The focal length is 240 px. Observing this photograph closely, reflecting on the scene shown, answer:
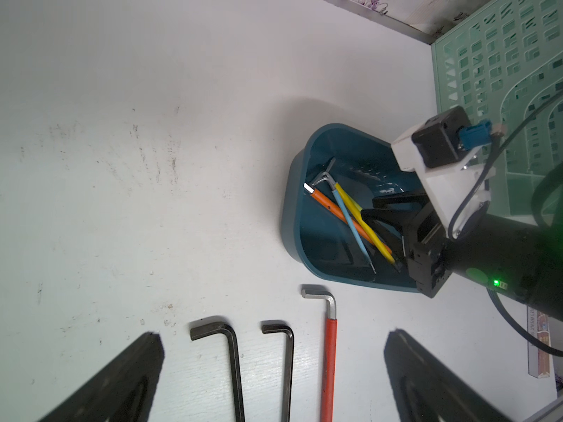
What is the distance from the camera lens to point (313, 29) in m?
0.349

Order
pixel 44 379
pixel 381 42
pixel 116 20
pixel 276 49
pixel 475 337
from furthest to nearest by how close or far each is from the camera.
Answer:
pixel 475 337
pixel 381 42
pixel 276 49
pixel 116 20
pixel 44 379

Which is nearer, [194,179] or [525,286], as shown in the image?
[525,286]

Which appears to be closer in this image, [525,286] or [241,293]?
[525,286]

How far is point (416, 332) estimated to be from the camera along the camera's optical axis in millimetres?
389

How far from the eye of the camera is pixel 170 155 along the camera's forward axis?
0.256 m

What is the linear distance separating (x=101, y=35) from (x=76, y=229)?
18.6cm

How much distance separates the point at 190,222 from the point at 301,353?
20.7cm

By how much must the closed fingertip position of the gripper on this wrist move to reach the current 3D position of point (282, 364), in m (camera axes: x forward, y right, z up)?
(0.196, 0.003, -0.127)

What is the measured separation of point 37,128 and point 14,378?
203 mm

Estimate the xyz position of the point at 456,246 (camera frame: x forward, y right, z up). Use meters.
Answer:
(0.213, 0.153, -0.029)

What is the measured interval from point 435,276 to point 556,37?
36.5cm

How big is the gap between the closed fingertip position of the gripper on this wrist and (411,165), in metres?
0.171

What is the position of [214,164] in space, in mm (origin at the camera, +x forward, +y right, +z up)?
(275, -79, 51)

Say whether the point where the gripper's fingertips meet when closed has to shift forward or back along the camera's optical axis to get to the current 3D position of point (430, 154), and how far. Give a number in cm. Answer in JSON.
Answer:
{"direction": "forward", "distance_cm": 9.1}

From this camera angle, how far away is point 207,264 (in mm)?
264

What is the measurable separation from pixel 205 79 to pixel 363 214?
249mm

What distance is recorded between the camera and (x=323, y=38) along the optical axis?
35.6 centimetres

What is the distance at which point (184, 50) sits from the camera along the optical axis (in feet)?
0.885

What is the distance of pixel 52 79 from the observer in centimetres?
21.7

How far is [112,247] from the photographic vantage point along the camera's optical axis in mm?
228

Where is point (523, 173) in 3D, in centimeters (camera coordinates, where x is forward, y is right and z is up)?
(39.2, 39.0, 5.6)

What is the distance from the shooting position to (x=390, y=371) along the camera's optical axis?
3.84 inches

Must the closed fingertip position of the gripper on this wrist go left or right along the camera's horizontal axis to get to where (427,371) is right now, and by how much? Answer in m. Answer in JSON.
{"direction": "right", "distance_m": 0.047}

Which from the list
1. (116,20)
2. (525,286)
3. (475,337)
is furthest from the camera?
(475,337)

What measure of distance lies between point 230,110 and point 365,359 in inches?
14.44

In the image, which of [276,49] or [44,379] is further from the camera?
[276,49]
